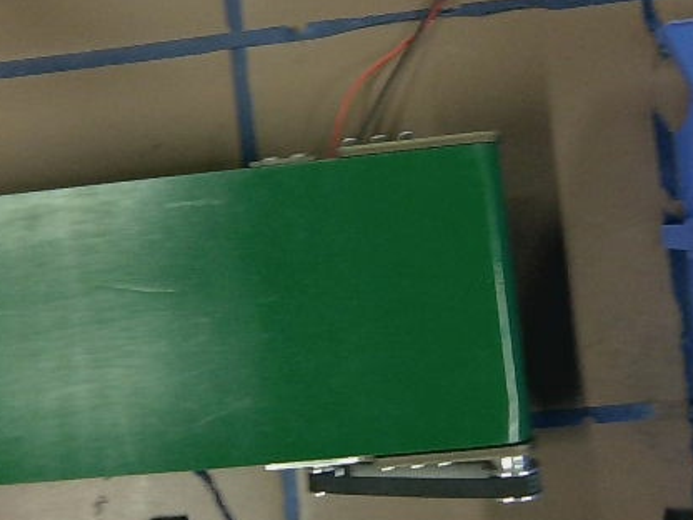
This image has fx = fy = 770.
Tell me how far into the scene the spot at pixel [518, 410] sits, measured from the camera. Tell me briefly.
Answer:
Somewhere near 38 centimeters.
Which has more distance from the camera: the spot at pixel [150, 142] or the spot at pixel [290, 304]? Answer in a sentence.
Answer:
The spot at pixel [150, 142] is deeper.
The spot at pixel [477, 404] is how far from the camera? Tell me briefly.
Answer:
About 38 centimeters.
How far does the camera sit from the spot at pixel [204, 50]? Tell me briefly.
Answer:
46 centimeters.
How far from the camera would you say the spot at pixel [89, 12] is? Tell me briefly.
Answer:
About 47 centimeters from the camera.
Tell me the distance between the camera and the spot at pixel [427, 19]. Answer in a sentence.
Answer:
I'd say 45 centimeters.
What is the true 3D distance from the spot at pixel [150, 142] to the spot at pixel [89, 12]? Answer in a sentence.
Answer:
It comes to 9 centimeters.
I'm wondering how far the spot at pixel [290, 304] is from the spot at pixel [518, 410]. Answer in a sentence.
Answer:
I'd say 12 centimeters.
